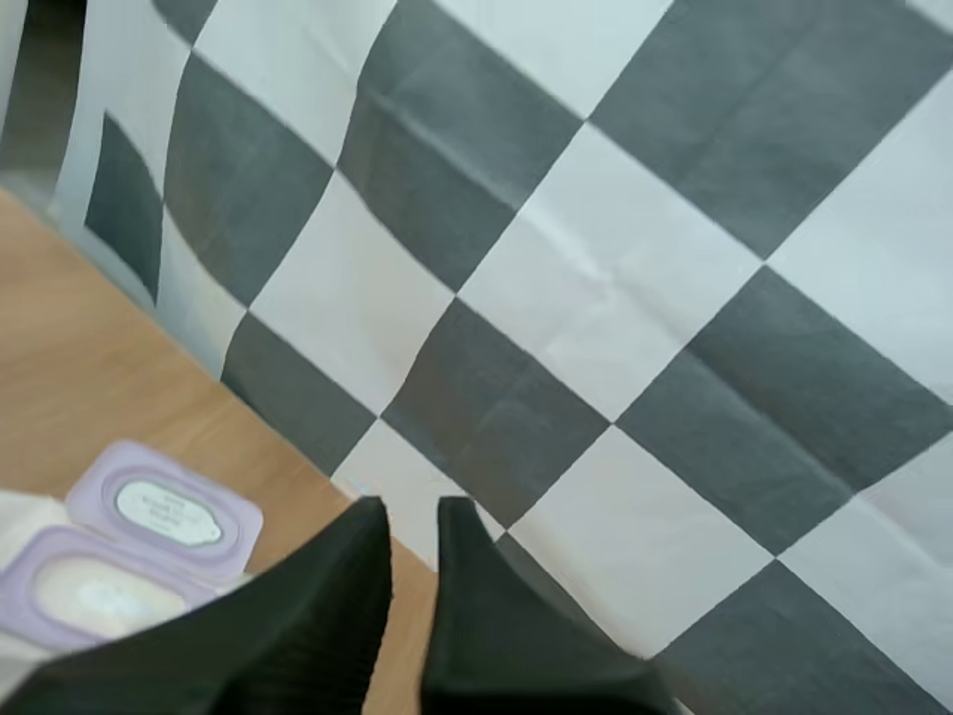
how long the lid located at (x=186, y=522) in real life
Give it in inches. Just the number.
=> 4.0
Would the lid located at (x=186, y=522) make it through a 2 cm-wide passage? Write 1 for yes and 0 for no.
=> 0
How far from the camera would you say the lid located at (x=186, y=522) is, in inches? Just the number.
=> 13.3
